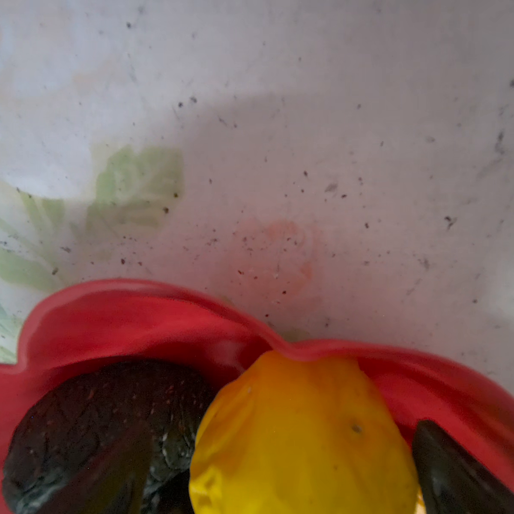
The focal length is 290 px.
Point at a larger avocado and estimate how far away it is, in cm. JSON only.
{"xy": [85, 413], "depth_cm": 11.1}
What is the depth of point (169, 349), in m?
0.134
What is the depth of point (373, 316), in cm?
12.7
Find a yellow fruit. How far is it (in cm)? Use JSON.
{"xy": [303, 446], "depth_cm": 8.3}
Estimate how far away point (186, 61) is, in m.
0.092
